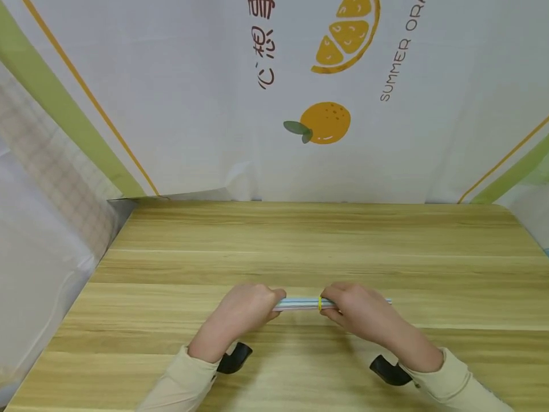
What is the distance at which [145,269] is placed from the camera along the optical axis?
1.959ft

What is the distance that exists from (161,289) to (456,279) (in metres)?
0.61

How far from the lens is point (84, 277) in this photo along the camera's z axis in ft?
1.90

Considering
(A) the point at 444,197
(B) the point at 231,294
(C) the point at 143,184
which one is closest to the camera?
(B) the point at 231,294

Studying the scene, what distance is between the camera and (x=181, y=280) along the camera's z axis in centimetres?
57.6

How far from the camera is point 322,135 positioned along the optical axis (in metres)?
0.54

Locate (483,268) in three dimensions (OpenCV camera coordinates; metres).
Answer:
(0.442, 0.148, 0.550)

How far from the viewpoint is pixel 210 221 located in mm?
683

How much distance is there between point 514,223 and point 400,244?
0.31 meters

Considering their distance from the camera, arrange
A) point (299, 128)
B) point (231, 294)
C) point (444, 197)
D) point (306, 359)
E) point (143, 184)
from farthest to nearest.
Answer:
1. point (444, 197)
2. point (143, 184)
3. point (299, 128)
4. point (306, 359)
5. point (231, 294)

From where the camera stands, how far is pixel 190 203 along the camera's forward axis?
0.73 metres

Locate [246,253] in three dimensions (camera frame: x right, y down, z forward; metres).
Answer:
(-0.063, 0.120, 0.618)

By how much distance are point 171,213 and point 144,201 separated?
9.5cm

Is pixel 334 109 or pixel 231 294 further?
pixel 334 109

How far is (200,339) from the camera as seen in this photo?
349 millimetres

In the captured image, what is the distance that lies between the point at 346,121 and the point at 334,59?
12.7 cm

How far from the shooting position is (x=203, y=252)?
62.2 cm

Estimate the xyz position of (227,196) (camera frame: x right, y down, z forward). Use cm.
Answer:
(-12.2, -2.7, 71.1)

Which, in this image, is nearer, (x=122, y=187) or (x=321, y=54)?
(x=321, y=54)

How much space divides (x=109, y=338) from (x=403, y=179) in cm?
72.1

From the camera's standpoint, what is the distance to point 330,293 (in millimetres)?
405

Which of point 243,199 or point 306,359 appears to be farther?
point 243,199

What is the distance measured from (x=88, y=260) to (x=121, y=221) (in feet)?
0.59
